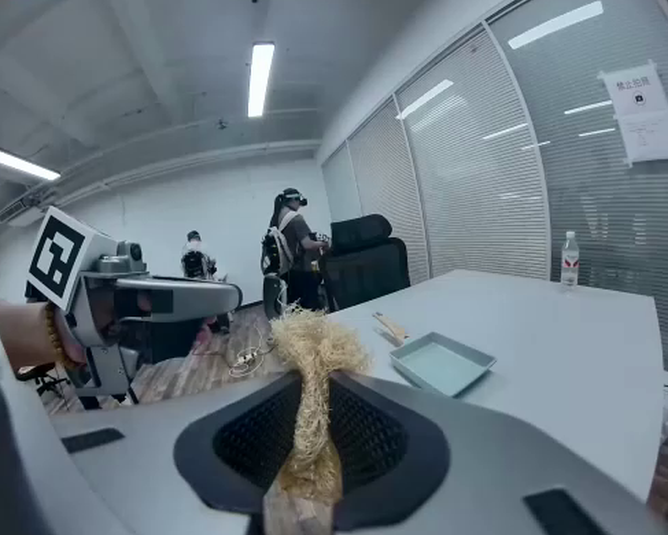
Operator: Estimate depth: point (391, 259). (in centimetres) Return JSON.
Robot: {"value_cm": 100.2}
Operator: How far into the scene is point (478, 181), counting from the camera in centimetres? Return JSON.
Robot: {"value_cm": 118.4}
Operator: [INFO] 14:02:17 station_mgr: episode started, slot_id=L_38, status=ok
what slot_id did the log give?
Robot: L_38
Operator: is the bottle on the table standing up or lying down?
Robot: It's standing upright.
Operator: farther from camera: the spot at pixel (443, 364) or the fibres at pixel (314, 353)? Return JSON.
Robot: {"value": "spot at pixel (443, 364)"}
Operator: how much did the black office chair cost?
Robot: Can't tell from the photo
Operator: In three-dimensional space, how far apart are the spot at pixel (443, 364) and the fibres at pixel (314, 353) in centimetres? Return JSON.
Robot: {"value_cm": 41.6}
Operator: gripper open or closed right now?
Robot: Closed on a brush-like object
